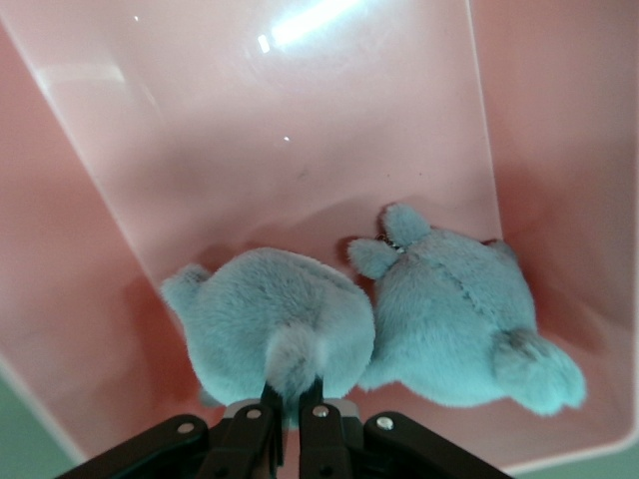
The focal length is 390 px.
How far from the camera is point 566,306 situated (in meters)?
0.192

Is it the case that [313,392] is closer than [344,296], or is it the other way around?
[313,392]

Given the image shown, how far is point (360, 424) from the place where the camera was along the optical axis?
0.117 meters

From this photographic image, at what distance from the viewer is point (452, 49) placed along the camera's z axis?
0.193 metres

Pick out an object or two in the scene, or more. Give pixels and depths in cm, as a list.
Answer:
- pink bin (251, 129): 20.7 cm

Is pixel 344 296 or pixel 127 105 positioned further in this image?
pixel 127 105

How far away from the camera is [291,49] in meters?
0.191

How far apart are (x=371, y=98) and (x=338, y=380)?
0.140m

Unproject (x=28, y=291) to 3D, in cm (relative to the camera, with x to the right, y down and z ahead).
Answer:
(-12.5, 2.2, 16.3)

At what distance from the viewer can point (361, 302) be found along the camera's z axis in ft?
0.594

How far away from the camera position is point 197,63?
0.193 metres

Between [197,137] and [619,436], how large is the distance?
0.249 meters

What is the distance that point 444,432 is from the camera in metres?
0.201

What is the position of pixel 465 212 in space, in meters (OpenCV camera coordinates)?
(0.085, -0.017, 0.229)

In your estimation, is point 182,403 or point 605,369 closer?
point 605,369

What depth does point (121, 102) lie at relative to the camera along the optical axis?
200 millimetres

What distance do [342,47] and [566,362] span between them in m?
0.175

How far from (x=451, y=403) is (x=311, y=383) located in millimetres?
92
